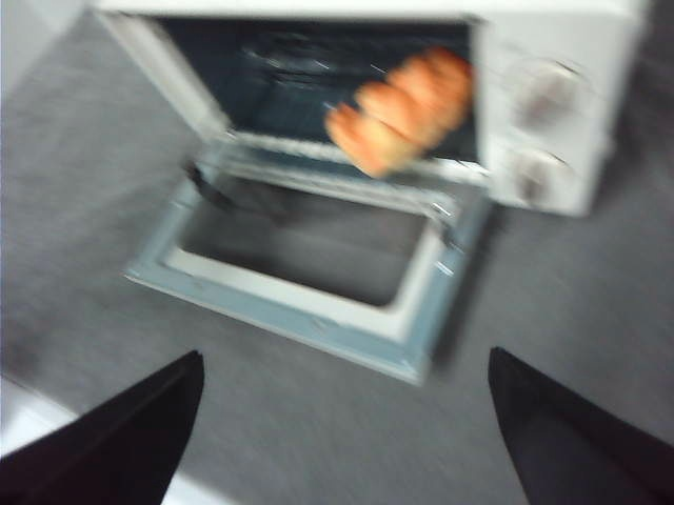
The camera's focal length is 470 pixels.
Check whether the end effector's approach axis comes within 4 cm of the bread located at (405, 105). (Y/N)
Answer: N
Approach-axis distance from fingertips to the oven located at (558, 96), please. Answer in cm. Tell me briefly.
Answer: Around 16.9 cm forward.
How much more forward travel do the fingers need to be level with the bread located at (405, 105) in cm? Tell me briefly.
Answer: About 23.2 cm.
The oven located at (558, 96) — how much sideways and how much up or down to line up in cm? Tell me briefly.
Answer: 11.6 cm right and 5.7 cm up.
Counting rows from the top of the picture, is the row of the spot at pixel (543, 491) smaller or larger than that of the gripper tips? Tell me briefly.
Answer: The row number is larger for the spot at pixel (543, 491).
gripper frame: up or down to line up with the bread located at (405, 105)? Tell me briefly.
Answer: It's up.
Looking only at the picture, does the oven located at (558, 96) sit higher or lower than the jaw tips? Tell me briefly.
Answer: In the picture, the oven located at (558, 96) appears higher than the jaw tips.
